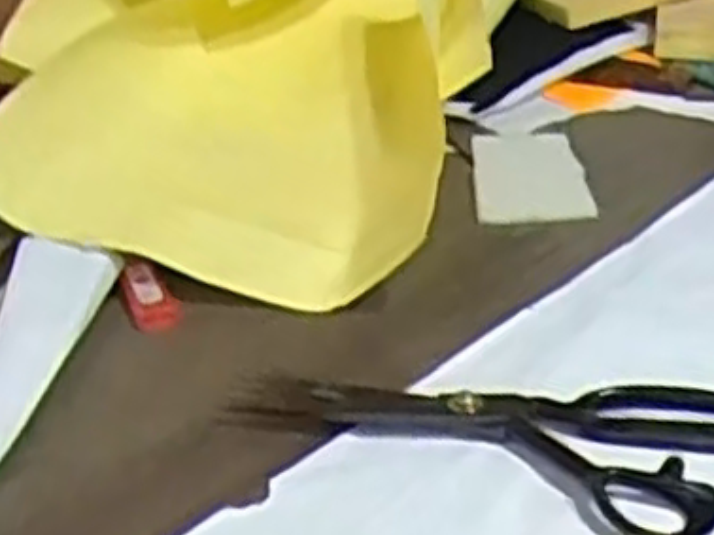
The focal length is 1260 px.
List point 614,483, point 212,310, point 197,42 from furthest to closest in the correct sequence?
point 197,42
point 212,310
point 614,483

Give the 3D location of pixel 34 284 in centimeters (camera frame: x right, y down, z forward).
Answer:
(-16.8, 0.9, 67.5)

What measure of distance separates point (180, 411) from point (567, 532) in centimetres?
20.6

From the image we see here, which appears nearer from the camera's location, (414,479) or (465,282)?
(414,479)

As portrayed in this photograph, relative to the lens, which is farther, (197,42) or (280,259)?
(197,42)

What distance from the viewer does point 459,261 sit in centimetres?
72.6

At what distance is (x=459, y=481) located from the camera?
0.563m

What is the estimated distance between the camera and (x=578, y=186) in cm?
79.9

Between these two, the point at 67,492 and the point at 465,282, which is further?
the point at 465,282

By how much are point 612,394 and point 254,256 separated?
0.226 m

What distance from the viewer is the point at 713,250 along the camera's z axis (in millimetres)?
707

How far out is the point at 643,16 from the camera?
39.88 inches

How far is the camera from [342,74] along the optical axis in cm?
94.2

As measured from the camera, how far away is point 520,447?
1.873 ft

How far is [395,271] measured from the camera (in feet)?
2.173

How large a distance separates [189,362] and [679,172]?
1.182ft

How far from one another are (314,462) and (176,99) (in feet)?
1.145

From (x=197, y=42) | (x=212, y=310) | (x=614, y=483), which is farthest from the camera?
(x=197, y=42)

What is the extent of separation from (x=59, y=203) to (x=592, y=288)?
0.295 meters

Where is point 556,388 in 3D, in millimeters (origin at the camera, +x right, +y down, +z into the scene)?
(94, 57, 593)

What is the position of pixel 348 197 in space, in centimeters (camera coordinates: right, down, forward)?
(-0.6, -4.7, 84.6)

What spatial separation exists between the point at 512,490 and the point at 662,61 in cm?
51.7

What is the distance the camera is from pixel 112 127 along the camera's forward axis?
2.713 ft
